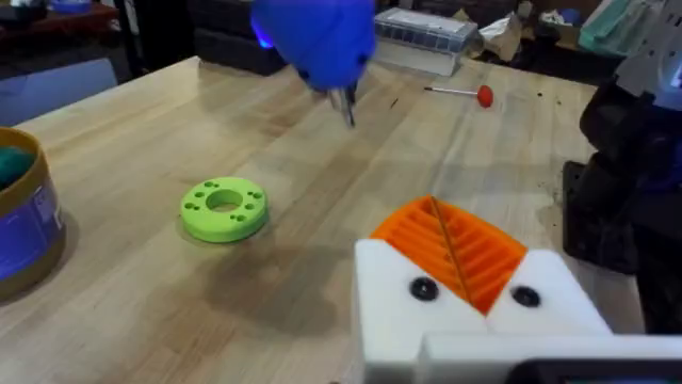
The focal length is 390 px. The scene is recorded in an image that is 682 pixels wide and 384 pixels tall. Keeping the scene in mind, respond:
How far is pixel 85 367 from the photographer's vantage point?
0.919 feet

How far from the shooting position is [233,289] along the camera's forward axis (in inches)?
13.52

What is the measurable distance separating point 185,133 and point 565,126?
2.007ft

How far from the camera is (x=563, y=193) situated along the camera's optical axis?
0.49m

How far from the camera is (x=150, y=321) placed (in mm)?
312

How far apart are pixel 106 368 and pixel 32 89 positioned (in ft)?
4.49

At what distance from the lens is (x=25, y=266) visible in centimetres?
30.8

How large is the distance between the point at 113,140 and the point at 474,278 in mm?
532

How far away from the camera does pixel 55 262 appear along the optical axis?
1.139 feet

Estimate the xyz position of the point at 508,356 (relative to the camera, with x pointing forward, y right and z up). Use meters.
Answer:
(0.085, 0.037, -0.035)

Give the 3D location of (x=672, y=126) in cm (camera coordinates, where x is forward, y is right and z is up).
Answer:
(35.5, 30.6, 6.3)

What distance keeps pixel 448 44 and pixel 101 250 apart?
691 mm

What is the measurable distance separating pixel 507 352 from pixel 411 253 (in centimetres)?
5.6

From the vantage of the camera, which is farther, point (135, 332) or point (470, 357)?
point (135, 332)

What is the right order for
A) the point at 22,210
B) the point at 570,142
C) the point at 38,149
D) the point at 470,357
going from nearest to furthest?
the point at 470,357 → the point at 22,210 → the point at 38,149 → the point at 570,142

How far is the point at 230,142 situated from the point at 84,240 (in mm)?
223

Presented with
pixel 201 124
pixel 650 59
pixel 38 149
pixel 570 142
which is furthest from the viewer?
pixel 570 142

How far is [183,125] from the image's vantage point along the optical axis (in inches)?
22.27

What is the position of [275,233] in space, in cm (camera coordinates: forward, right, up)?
(40.4, -6.5, -3.9)

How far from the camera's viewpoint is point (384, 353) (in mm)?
93

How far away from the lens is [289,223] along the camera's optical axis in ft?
1.37

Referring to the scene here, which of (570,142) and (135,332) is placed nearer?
(135,332)

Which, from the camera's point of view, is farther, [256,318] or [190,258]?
[190,258]
